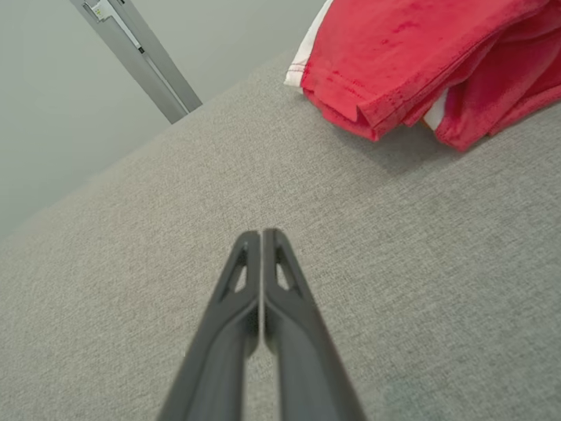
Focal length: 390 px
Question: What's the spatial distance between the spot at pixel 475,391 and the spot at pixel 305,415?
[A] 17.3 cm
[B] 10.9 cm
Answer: B

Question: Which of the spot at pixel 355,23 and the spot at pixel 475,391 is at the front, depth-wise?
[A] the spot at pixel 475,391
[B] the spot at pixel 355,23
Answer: A

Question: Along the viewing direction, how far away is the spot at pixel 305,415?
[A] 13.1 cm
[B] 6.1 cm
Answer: B

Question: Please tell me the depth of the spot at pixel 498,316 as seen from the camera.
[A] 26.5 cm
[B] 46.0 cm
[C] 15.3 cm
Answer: C

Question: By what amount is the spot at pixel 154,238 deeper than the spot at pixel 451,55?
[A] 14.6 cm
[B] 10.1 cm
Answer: B

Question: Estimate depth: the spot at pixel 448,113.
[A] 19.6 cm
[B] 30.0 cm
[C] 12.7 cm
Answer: A

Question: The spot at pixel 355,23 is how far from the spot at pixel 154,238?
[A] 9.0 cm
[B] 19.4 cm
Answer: B

